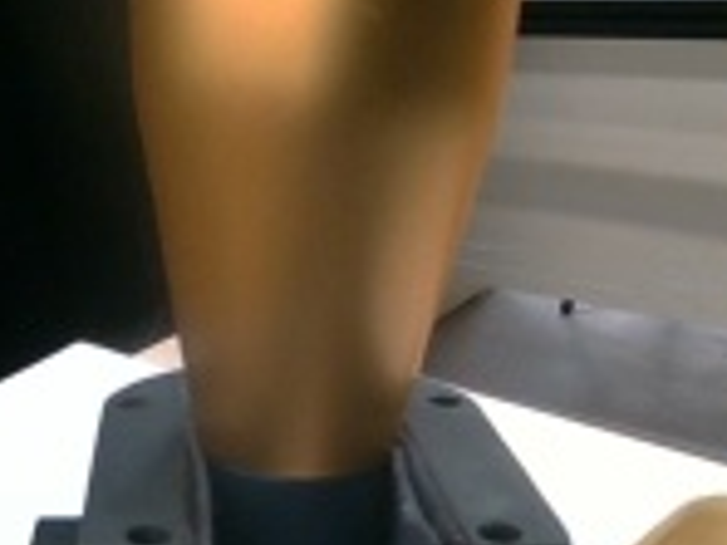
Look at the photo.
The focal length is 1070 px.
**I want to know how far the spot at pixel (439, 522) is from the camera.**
0.08 meters

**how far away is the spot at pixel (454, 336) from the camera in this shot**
2.20 meters

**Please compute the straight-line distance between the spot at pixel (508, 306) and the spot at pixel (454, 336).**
0.16 meters

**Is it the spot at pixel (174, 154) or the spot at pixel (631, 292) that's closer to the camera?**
the spot at pixel (174, 154)

